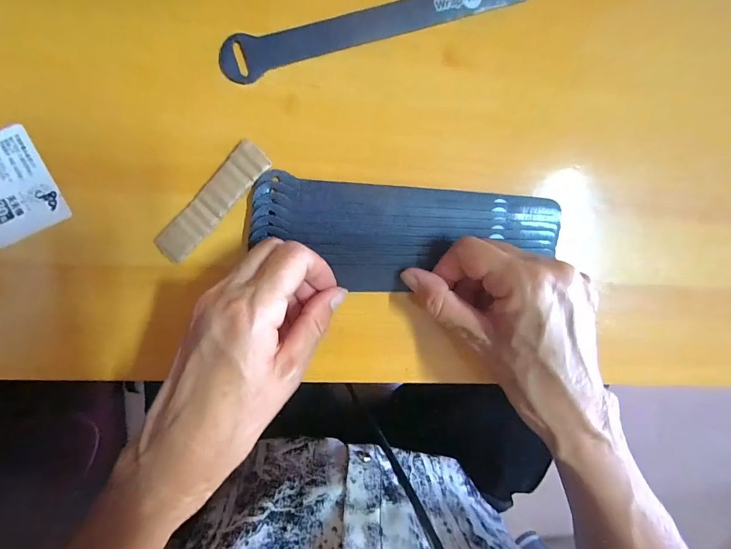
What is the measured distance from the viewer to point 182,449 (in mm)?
157

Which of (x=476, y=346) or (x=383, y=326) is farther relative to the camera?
(x=383, y=326)

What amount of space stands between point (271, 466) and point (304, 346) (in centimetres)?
12.3

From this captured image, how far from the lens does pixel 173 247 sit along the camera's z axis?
0.711 ft

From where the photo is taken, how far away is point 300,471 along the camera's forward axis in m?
0.25

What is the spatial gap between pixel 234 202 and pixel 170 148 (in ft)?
0.18

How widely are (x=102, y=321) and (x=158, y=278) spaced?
0.162ft

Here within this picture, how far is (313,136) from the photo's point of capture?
232mm

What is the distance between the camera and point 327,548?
0.21 metres

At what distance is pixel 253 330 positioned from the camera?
6.46 inches

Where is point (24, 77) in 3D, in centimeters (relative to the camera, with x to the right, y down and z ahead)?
(-20.1, -11.6, 20.7)

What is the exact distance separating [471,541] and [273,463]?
14.8cm

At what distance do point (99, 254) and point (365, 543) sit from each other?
24.0cm

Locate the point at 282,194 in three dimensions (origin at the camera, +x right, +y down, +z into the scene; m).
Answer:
(-0.053, -0.050, 0.222)

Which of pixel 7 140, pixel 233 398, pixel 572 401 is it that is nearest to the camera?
pixel 233 398

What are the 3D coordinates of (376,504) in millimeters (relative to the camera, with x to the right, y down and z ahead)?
(7, 150, 229)

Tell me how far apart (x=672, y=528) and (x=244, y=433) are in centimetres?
26.2

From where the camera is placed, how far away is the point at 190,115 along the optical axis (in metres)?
0.23

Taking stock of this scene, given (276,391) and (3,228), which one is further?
(3,228)

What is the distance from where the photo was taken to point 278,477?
0.24 meters

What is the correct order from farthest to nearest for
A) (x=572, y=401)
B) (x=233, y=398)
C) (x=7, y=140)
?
(x=7, y=140) > (x=572, y=401) > (x=233, y=398)

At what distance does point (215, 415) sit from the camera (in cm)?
15.9

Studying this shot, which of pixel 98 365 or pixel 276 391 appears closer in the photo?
pixel 276 391
